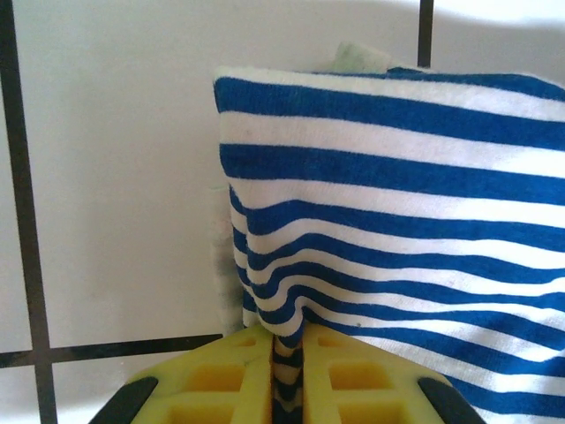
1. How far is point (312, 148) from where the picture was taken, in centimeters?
6 centimeters.
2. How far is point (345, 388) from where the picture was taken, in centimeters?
7 centimeters.
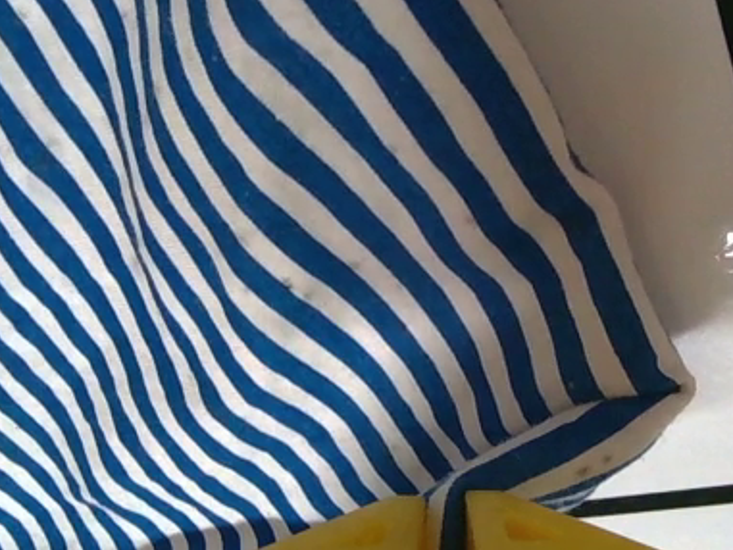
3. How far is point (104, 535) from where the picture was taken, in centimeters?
17 centimeters.
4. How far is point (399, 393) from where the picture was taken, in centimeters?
12 centimeters.
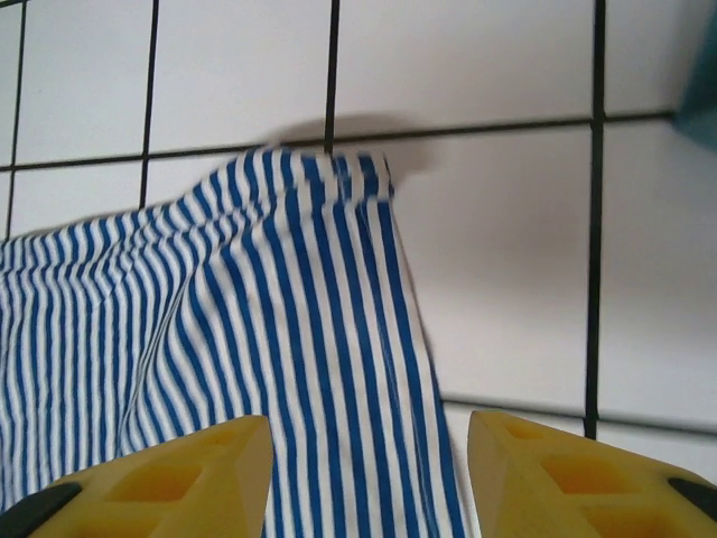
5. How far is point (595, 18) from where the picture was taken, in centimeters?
15 centimeters.
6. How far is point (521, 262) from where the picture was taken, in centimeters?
15 centimeters.
